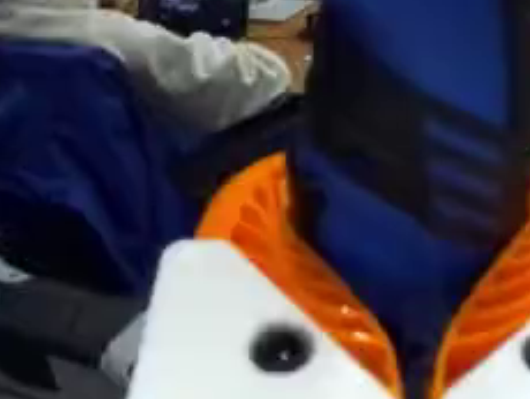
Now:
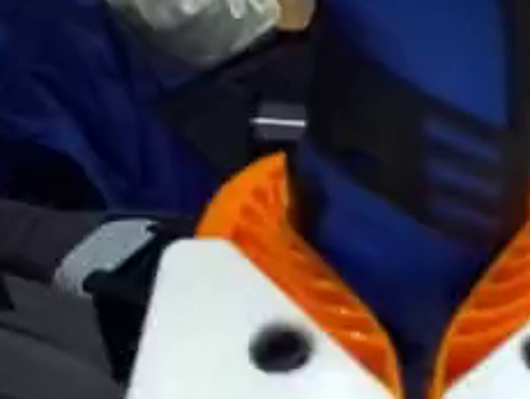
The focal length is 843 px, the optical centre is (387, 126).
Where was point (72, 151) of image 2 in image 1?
[83, 209]
